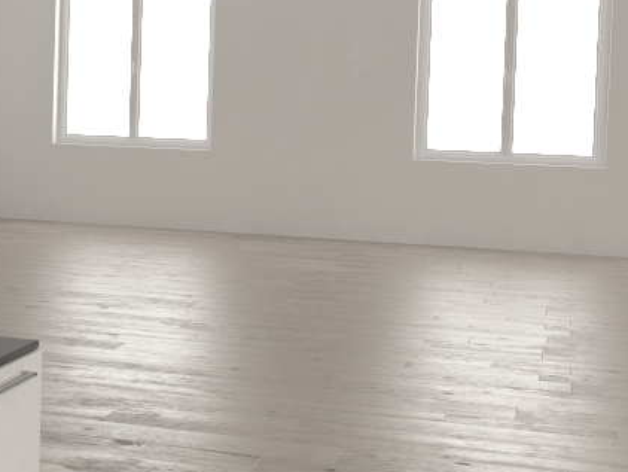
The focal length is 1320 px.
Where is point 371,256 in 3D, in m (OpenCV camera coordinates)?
(0.50, 0.18, 11.97)

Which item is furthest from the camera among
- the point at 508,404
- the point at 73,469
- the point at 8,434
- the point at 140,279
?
the point at 140,279

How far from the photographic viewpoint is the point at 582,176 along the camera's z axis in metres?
12.8

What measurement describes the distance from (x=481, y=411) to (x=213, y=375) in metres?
1.37

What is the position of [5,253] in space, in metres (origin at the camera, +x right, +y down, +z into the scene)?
(-2.63, 0.16, 11.05)

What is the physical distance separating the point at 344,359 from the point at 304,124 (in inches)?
240

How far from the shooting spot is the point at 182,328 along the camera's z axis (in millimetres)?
8073

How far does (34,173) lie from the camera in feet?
45.3

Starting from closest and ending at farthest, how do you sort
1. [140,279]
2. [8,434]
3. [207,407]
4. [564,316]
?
[8,434], [207,407], [564,316], [140,279]

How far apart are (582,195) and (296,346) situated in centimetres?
582

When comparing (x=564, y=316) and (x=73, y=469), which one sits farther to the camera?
(x=564, y=316)

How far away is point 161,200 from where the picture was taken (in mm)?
13576

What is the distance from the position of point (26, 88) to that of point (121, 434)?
8758 millimetres

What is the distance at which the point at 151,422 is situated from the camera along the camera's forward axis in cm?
583

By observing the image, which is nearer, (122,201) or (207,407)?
(207,407)

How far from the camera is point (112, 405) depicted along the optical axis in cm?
607

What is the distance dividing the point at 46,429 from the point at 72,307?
306cm

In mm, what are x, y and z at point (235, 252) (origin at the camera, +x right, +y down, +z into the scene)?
(-704, 146, 11853)

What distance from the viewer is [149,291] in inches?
372

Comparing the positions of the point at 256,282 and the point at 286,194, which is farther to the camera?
the point at 286,194

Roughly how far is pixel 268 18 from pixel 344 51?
0.84m

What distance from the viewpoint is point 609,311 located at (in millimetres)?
9514

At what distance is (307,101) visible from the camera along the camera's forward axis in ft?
43.3
